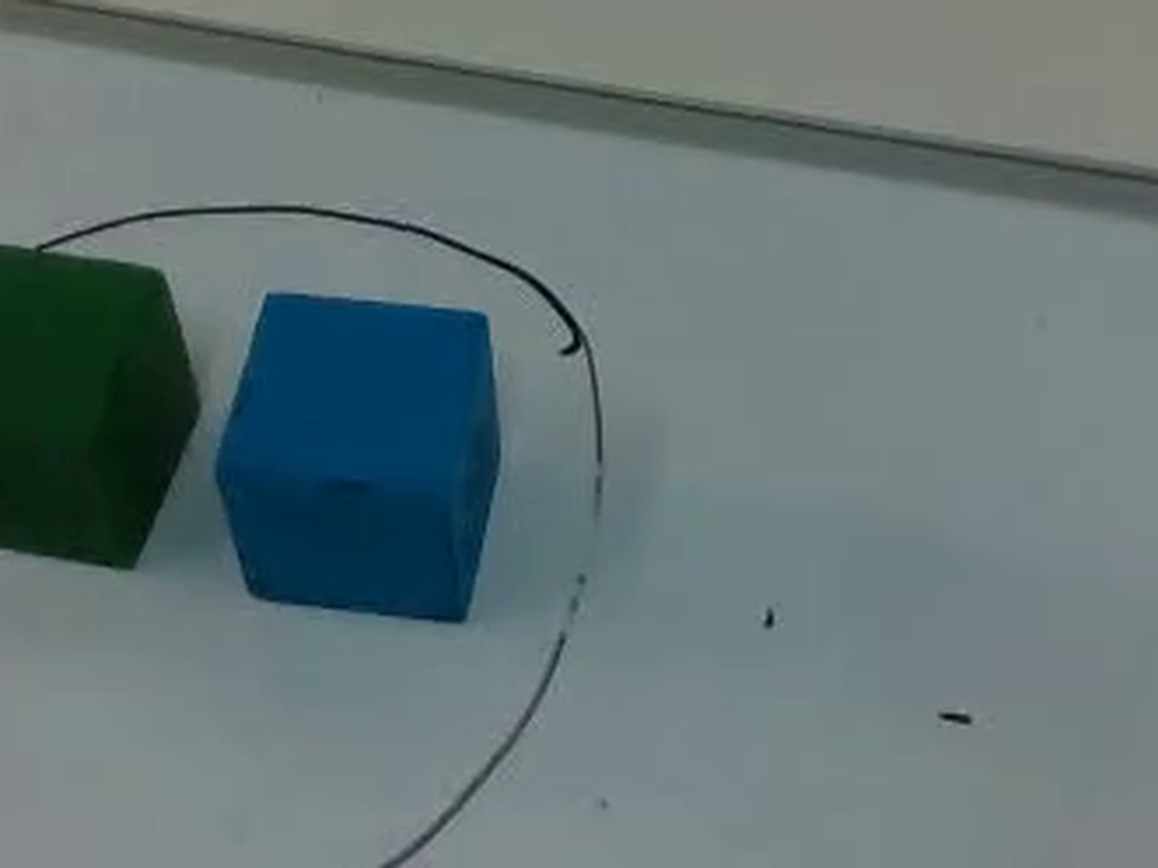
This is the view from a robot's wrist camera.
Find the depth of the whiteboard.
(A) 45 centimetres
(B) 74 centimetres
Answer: (A) 45 centimetres
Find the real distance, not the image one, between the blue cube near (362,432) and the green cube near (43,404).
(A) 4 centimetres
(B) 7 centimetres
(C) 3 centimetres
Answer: (B) 7 centimetres
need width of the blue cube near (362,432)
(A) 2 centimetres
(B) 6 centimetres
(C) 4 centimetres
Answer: (B) 6 centimetres
